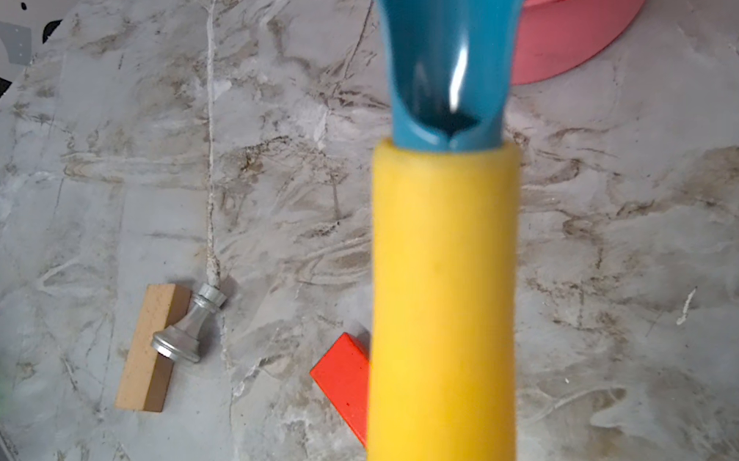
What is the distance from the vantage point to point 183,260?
36.5cm

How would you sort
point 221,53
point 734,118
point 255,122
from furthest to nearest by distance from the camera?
point 221,53, point 255,122, point 734,118

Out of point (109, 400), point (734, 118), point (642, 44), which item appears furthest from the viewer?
point (109, 400)

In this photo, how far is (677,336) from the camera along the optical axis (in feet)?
0.681

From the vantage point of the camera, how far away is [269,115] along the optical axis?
38.2 centimetres

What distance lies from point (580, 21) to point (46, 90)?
49.4 centimetres

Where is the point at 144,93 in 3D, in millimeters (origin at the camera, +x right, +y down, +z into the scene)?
(-185, -106, 459)

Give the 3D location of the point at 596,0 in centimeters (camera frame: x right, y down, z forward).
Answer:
(11.2, -10.5, 23.6)

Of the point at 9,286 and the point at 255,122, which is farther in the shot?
the point at 9,286

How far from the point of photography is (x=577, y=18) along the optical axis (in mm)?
243

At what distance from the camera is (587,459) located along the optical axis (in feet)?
0.676

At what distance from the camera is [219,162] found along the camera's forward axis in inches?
15.19

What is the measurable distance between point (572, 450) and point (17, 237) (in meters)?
0.462

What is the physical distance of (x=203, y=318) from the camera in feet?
1.064

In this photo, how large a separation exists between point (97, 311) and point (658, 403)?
36.9 cm

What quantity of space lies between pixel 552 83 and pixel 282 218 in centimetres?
18.8

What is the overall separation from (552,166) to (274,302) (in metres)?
0.184

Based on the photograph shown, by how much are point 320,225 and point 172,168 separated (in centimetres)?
14.8

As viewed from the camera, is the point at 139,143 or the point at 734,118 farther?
the point at 139,143

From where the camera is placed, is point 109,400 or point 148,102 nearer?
point 109,400

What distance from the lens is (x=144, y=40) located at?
0.487 metres

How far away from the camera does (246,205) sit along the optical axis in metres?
0.359

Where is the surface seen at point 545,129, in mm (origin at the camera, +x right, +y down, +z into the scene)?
(103, -54, 278)
